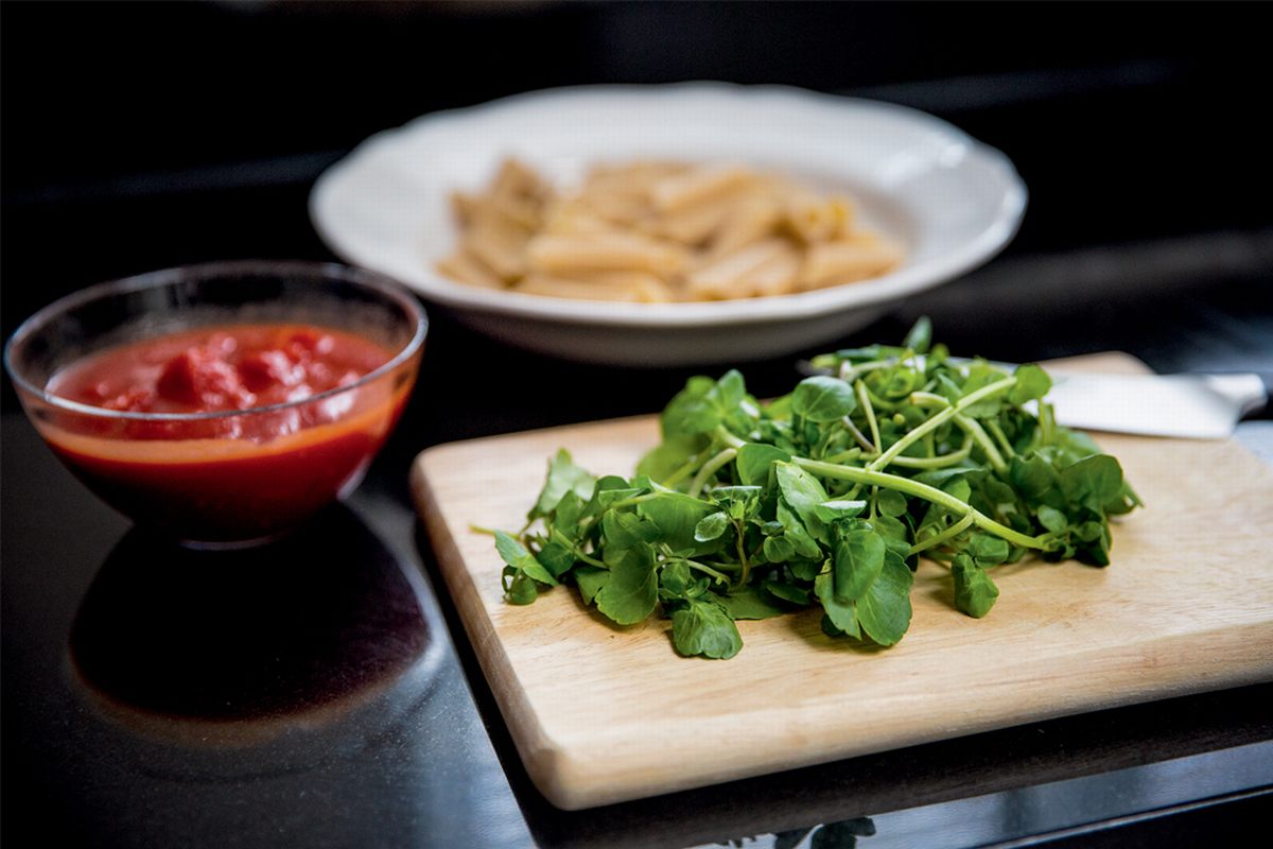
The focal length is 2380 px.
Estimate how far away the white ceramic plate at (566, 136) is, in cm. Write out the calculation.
Endpoints: (308, 217), (1024, 217)
Real size ≈ 25.2 cm
Apparent size = 1024 − 308 = 716 px
Distance = focal length × real size ÷ apparent size = 2380 × 25.2 ÷ 716 = 83.8 cm
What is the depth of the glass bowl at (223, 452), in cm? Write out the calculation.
Endpoints: (5, 365), (420, 365)
Real size ≈ 11.7 cm
Apparent size = 420 − 5 = 415 px
Distance = focal length × real size ÷ apparent size = 2380 × 11.7 ÷ 415 = 67.1 cm
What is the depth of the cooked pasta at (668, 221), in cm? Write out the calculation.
Endpoints: (456, 241), (901, 250)
Real size ≈ 14.9 cm
Apparent size = √((901 − 456)² + (250 − 241)²) = 445 px
Distance = focal length × real size ÷ apparent size = 2380 × 14.9 ÷ 445 = 79.7 cm
